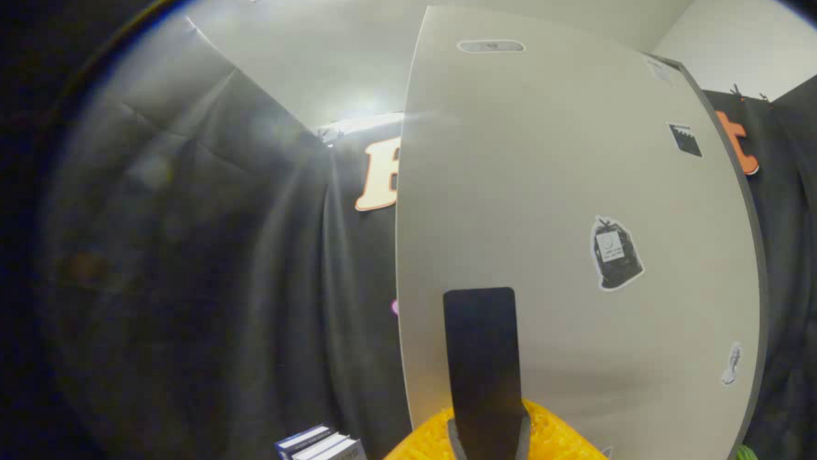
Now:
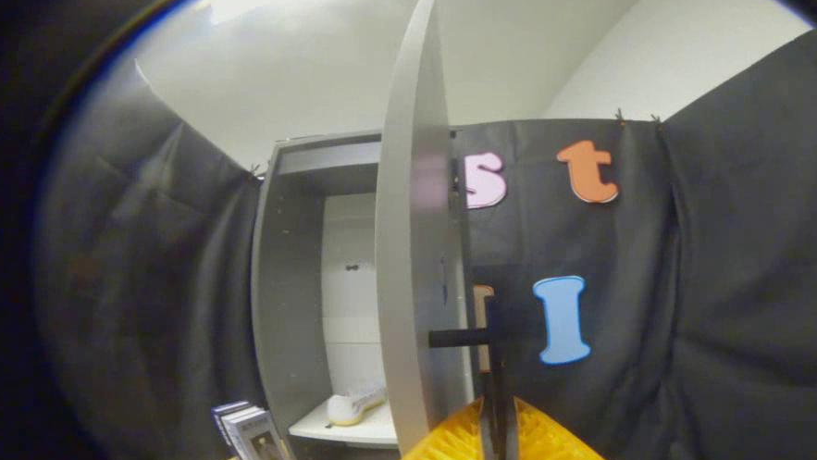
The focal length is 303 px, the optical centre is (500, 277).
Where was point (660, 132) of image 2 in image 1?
[772, 111]
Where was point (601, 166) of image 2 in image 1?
[739, 138]
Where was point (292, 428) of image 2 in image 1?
out of view
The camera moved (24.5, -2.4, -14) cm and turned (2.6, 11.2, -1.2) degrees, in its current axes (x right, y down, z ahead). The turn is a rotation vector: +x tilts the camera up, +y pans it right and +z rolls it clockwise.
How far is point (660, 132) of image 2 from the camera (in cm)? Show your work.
Match in image 1: (772, 111)
Lens distortion: too large to triangulate
Depth by eye: about 81.4 cm
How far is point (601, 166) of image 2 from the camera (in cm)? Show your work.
Match in image 1: (739, 138)
Lens distortion: too large to triangulate
Depth by eye: about 84.6 cm
